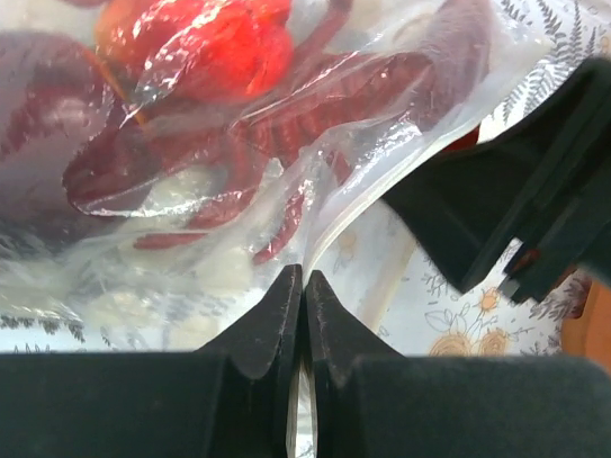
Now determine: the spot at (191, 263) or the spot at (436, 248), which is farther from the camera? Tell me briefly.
The spot at (191, 263) sits farther back.
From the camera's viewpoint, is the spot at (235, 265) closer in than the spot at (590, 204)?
no
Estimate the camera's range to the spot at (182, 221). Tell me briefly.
22.5cm or so.
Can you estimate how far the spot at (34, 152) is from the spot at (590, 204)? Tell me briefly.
Approximately 22.9cm.
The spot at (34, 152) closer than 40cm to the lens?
yes
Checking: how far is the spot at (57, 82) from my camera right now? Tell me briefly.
Around 20.1cm.
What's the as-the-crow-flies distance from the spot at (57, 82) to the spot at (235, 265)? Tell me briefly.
Roughly 12.3cm in a straight line.
